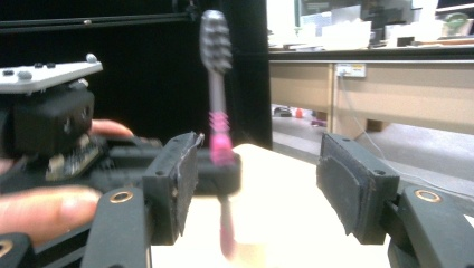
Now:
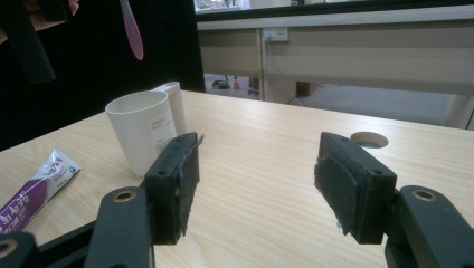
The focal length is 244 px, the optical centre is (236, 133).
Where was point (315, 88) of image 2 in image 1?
[389, 124]
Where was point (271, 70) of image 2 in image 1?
[342, 106]
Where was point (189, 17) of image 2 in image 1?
[262, 54]
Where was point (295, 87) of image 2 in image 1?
[366, 122]
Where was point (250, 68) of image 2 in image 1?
[320, 102]
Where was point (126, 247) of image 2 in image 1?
on the gripper
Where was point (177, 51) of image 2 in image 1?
[247, 87]
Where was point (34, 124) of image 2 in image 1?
hidden
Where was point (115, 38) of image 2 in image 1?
[191, 73]
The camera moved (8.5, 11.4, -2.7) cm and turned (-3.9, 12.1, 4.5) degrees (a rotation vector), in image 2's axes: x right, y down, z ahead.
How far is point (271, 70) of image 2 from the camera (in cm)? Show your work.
Match in image 1: (342, 106)
Lens distortion: small
With the camera's turn undone = (342, 106) rotated by (3.9, -12.1, -4.5) degrees = (283, 85)
Disparity in y = 85 - 70 = 15 px
Pixels from centre = 85 - 133 = -48 px
Depth = (focal length * move down - pixels from centre * move ahead) / disparity = (244 * 11.4 - (-48) * (-2.7)) / 15 = (2781.6 - 129.6) / 15 = 2652 / 15 = 176.8 cm
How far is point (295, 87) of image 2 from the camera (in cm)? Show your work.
Match in image 1: (366, 122)
Lens distortion: small
With the camera's turn undone = (366, 122) rotated by (3.9, -12.1, -4.5) degrees = (305, 99)
Disparity in y = 99 - 87 = 12 px
Pixels from centre = 99 - 133 = -34 px
Depth = (focal length * move down - pixels from centre * move ahead) / disparity = (244 * 11.4 - (-34) * (-2.7)) / 12 = (2781.6 - 91.8) / 12 = 2689.8 / 12 = 224.2 cm
